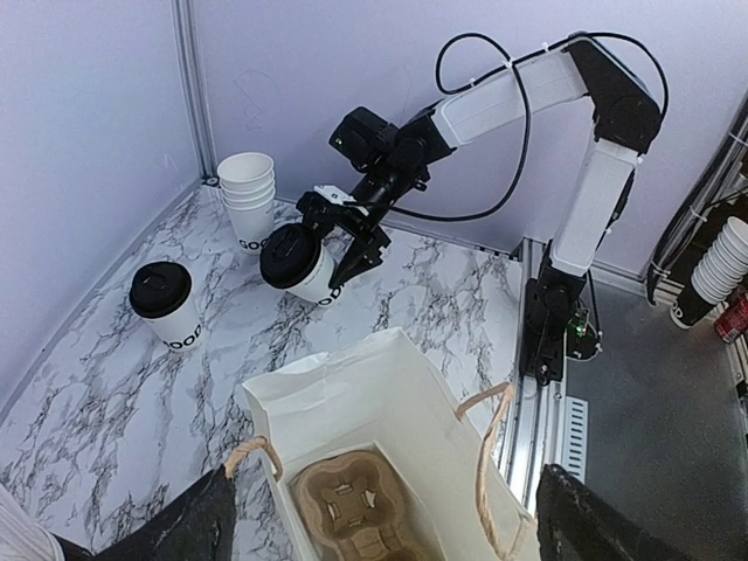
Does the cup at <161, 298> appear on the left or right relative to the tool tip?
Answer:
left
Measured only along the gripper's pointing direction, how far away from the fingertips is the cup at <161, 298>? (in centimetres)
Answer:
33.1
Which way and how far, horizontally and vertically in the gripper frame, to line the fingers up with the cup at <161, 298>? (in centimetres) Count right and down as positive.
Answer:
-27.5, 10.7
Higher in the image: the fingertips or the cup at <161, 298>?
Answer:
the cup at <161, 298>
